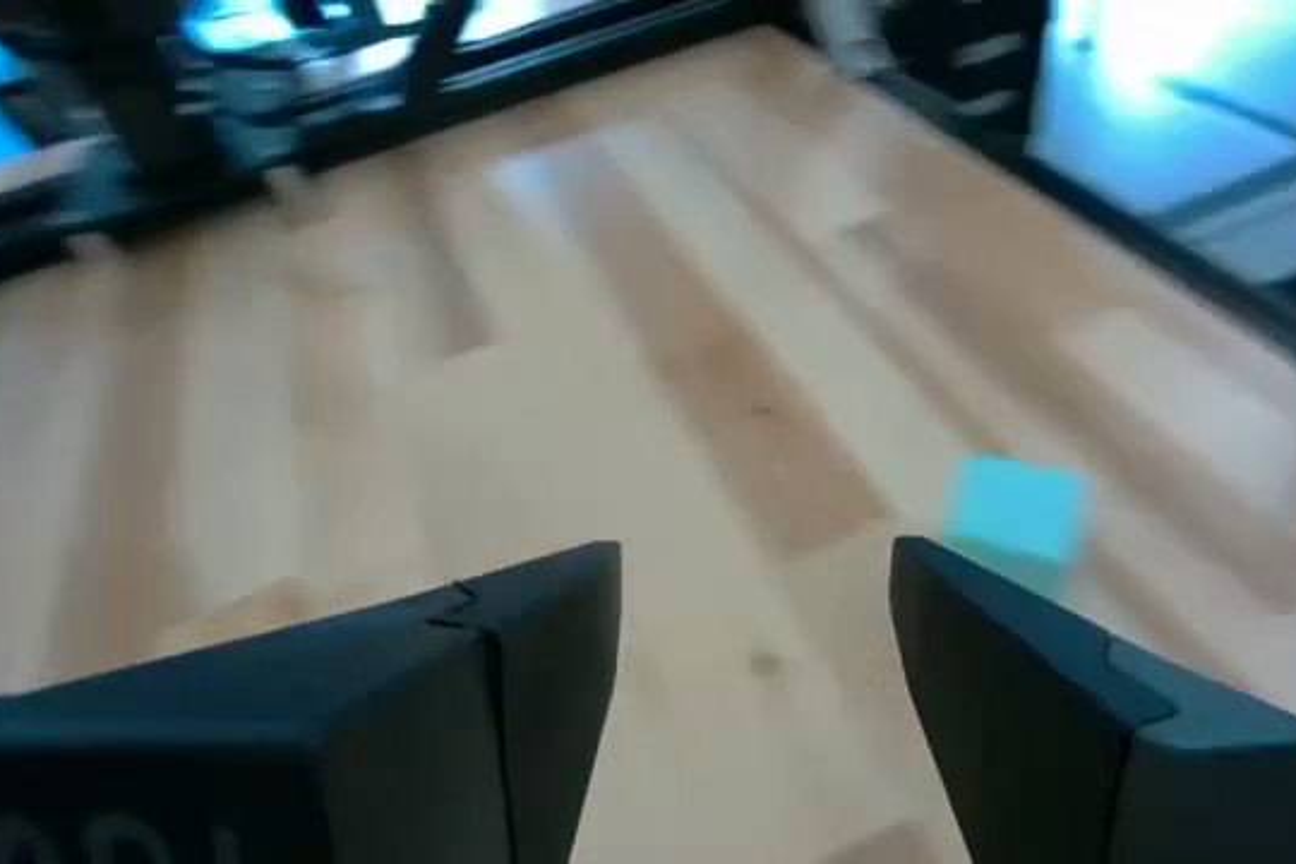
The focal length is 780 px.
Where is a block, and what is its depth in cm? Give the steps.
Pixel: (1018, 507)
Edge pixels: (950, 513), (1084, 539)
Apparent size = √((1084 − 950)² + (539 − 513)²) = 136 px
Physical size ≈ 3.1 cm
Depth = focal length × physical size ÷ apparent size = 780 × 3.1 ÷ 136 = 17.8 cm
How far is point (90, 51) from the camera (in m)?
0.38
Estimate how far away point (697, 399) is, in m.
0.28
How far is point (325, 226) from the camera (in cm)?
40.6
